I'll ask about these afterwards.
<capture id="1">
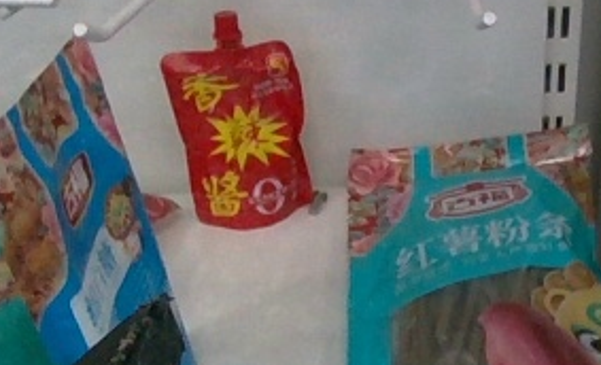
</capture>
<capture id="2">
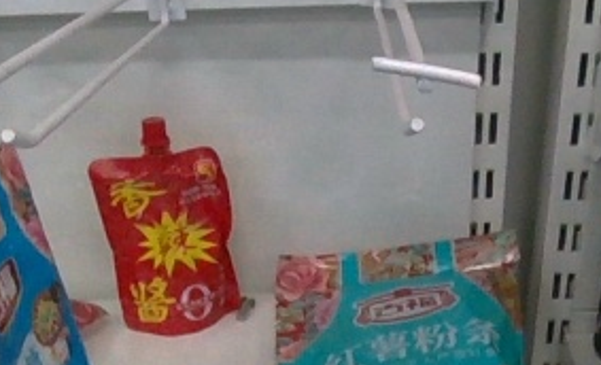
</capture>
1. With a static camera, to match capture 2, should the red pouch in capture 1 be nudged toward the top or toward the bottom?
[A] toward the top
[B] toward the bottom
B
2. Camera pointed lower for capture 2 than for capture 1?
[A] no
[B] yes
A
